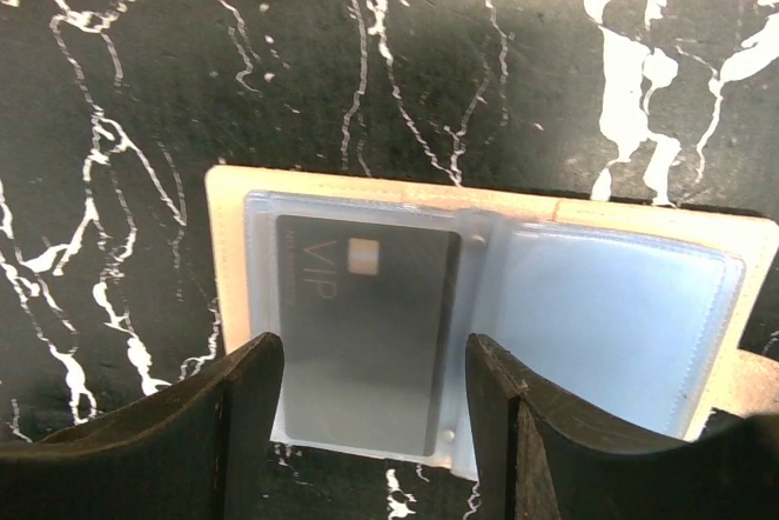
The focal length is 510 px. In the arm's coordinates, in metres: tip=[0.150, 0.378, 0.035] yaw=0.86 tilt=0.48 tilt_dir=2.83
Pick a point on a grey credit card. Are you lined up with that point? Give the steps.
Grey credit card: pixel (366, 273)
Where the gripper would land: (381, 320)
Error right in the image ≈ -0.004 m
Error up in the image ≈ 0.017 m
Image right, in the arm's axes = (cos(yaw), sin(yaw)) = (cos(0.86), sin(0.86)) = (0.652, 0.758)
Image up, in the arm's axes = (-sin(yaw), cos(yaw)) = (-0.758, 0.652)
Move = error right · image right + error up · image up = -0.004 · (0.652, 0.758) + 0.017 · (-0.758, 0.652) = (-0.015, 0.008) m
Goal = tip + move = (0.150, 0.378) + (-0.015, 0.008) = (0.135, 0.386) m
Distance to move = √((-0.015)² + 0.008²) = 0.017 m
Lined up (within 0.02 m)? 0.017 < 0.02, so yes
